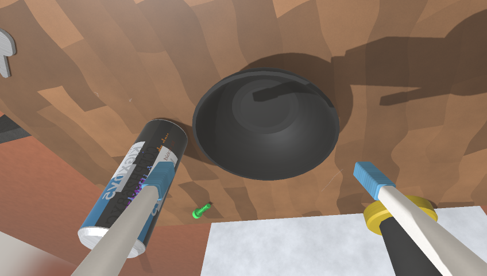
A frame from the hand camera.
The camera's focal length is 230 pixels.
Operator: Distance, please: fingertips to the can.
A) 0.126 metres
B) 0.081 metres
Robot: A)
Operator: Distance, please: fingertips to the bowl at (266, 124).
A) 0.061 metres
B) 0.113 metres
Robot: B)
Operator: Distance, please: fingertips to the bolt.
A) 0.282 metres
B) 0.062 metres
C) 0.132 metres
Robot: A)
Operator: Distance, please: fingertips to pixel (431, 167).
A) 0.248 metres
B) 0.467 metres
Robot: A)
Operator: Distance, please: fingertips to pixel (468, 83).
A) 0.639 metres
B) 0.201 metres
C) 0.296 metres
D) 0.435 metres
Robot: B)
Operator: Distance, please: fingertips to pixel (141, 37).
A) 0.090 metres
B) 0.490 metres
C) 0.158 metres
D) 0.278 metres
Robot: C)
